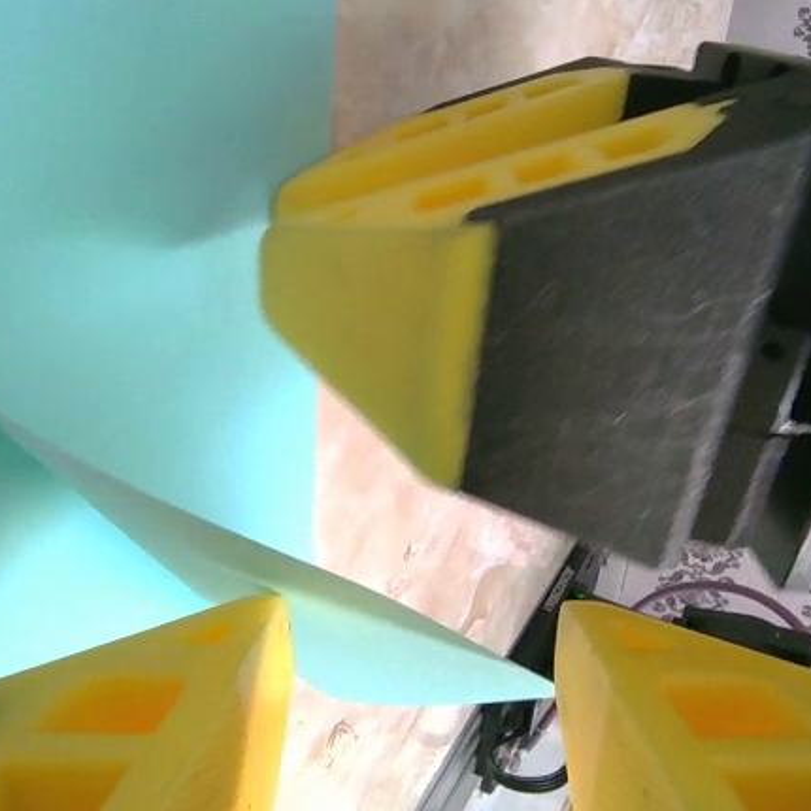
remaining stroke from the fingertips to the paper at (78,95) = 0.025 meters.
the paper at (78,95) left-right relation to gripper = Left.
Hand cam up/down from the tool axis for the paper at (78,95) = Up.
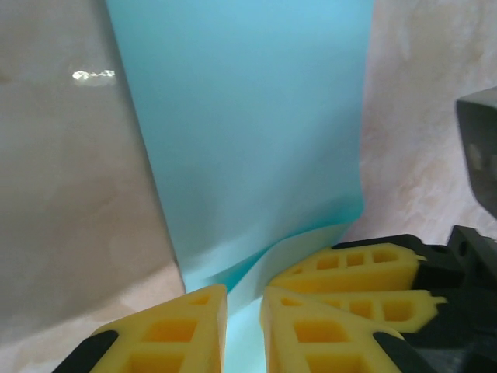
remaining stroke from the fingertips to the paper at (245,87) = 0.029 meters.
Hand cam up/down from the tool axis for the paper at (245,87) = Up.
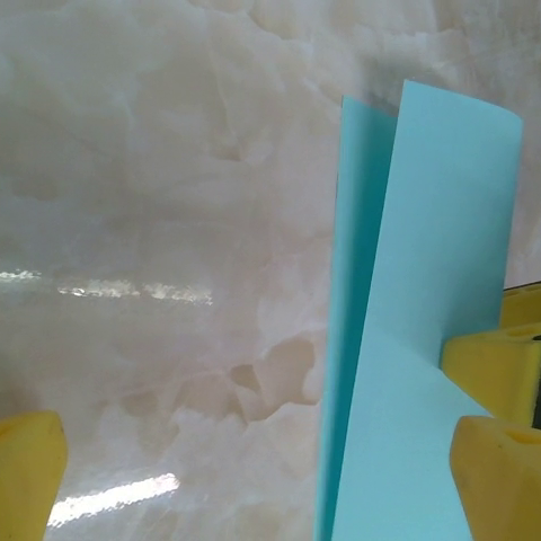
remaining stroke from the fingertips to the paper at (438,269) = 0.088 meters.
